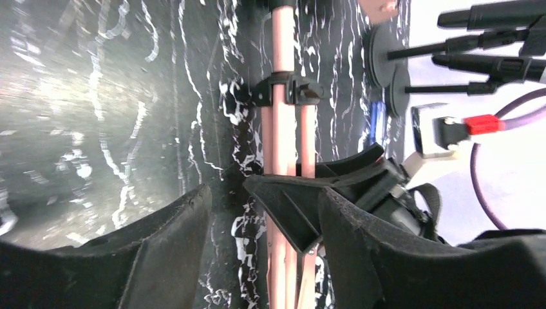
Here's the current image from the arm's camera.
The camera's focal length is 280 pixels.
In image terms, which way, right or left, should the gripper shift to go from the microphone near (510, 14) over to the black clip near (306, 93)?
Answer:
Left.
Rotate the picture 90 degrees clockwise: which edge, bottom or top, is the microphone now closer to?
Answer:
Bottom.
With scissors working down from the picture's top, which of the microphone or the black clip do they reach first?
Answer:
The microphone.
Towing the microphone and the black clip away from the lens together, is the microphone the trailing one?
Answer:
No.
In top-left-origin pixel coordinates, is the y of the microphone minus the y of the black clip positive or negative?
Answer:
Negative.
